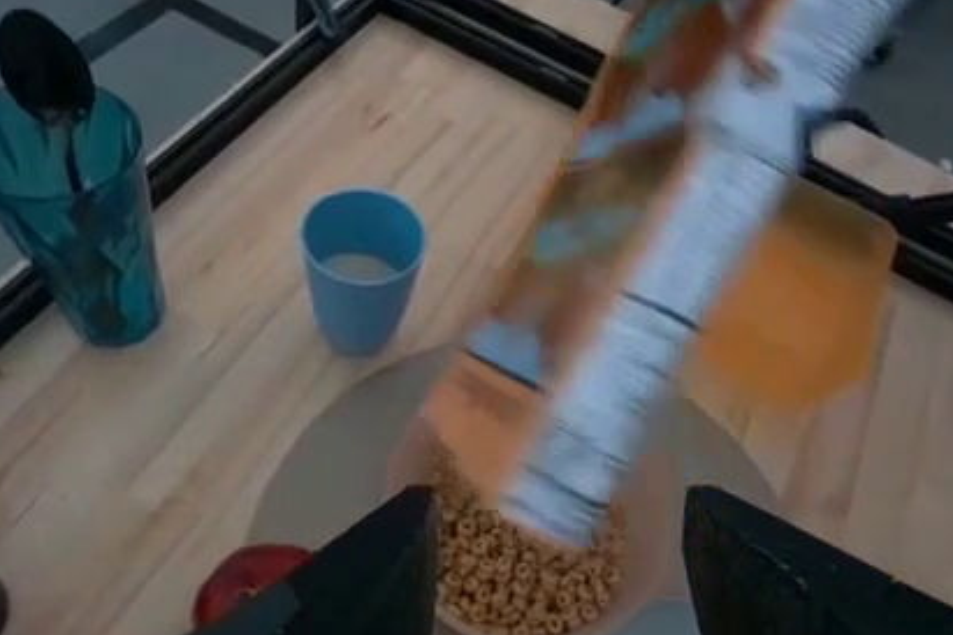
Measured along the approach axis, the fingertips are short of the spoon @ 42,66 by 0.319 meters.
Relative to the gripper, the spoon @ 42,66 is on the left.
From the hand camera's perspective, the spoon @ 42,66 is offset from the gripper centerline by 0.085 meters up.
